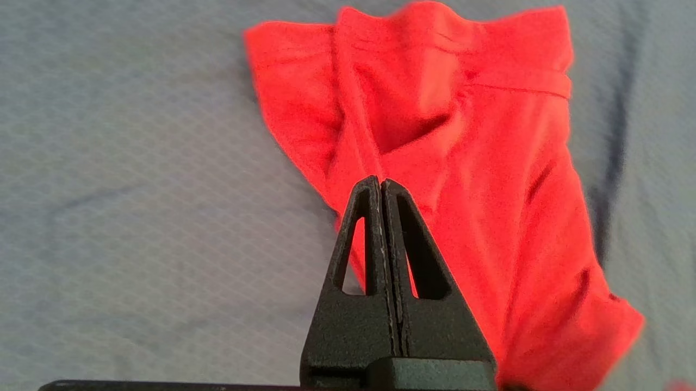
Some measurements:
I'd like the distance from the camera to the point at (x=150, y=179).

roughly 0.196 m

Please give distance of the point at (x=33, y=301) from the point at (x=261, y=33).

roughly 0.189 m

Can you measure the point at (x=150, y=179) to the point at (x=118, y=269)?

roughly 0.052 m

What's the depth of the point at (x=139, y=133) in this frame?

roughly 0.195 m

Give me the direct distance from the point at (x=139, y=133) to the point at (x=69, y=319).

roughly 0.105 m

